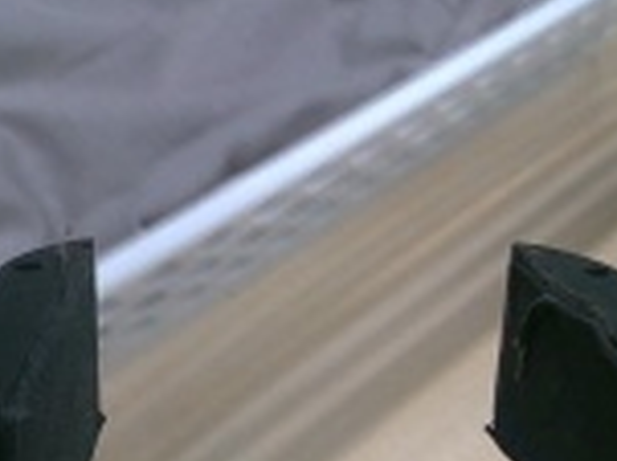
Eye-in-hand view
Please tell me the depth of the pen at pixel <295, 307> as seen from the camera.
not in frame

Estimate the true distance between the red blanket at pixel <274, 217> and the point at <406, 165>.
can't see any red blanket

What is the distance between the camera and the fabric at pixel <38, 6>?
9.6 inches

